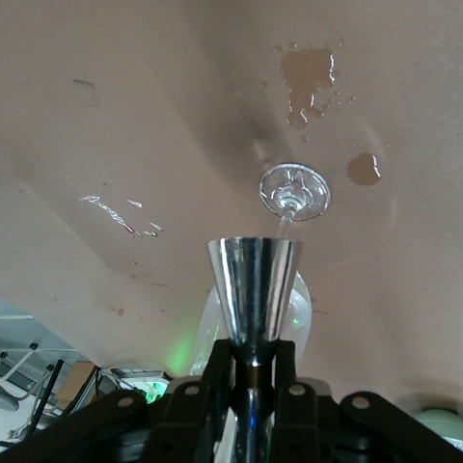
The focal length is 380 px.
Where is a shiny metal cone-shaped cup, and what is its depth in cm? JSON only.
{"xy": [256, 269], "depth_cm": 13.9}
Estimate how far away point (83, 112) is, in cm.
35.1
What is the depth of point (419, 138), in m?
0.296
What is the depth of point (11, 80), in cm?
34.3
